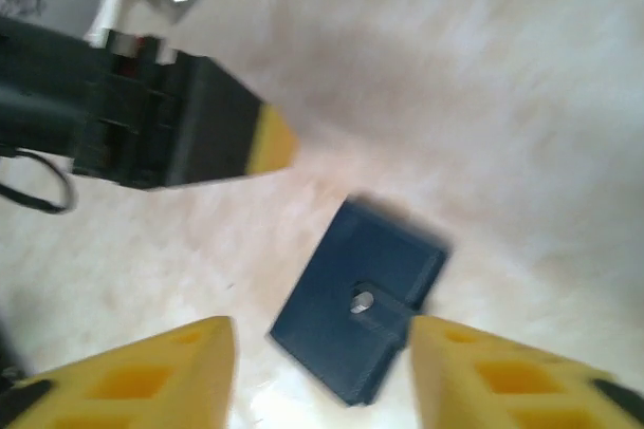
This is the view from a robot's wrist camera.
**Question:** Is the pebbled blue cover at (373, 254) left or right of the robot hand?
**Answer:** Right.

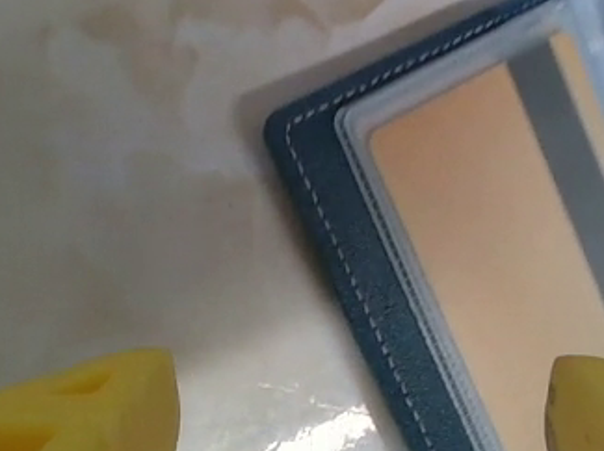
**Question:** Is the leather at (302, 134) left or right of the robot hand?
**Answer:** Left.

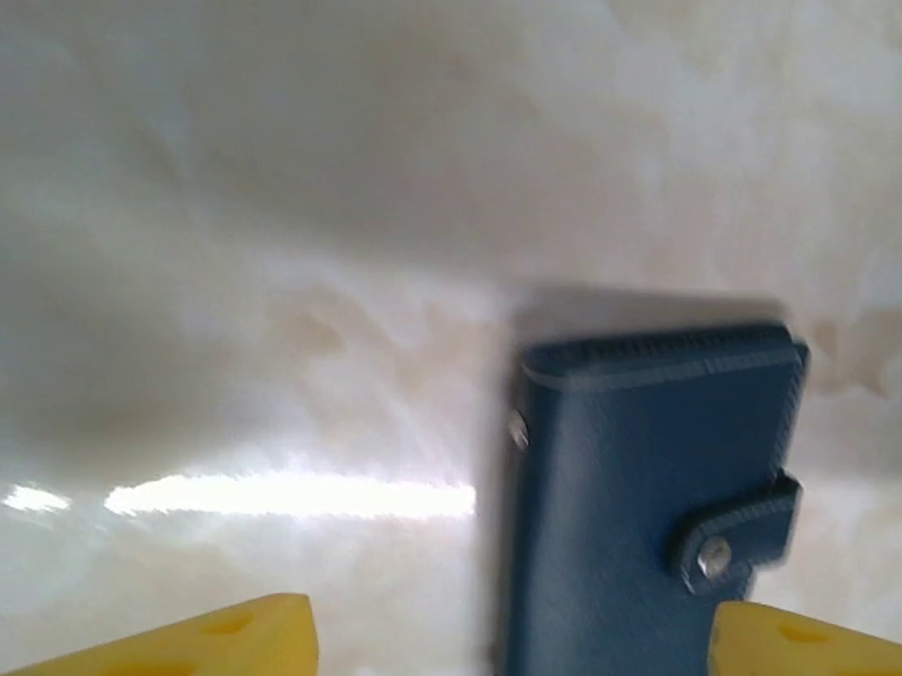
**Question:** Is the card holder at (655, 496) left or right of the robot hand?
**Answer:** Right.

